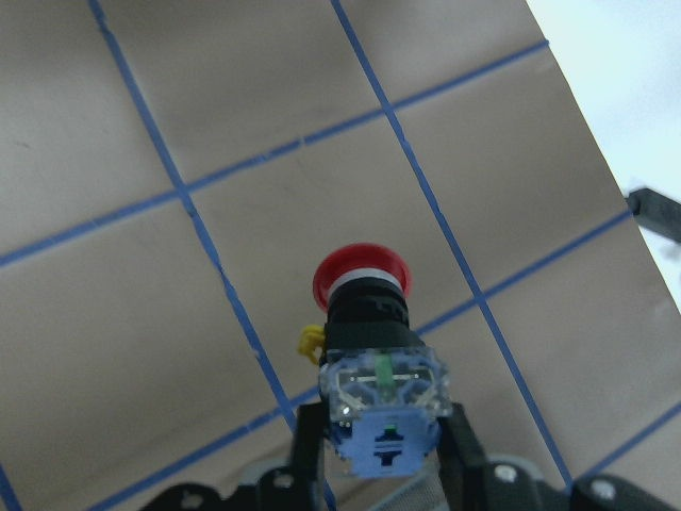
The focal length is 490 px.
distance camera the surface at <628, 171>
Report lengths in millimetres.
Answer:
784 mm.
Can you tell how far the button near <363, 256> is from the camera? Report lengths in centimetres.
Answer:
The camera is 23.4 cm from the button near <363, 256>.
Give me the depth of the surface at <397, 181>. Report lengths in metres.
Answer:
Depth: 0.538 m.
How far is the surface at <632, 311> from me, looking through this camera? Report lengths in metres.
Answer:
The depth is 0.587 m.
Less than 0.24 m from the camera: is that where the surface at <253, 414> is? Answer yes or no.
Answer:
no
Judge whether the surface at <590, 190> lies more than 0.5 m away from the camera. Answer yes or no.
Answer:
yes
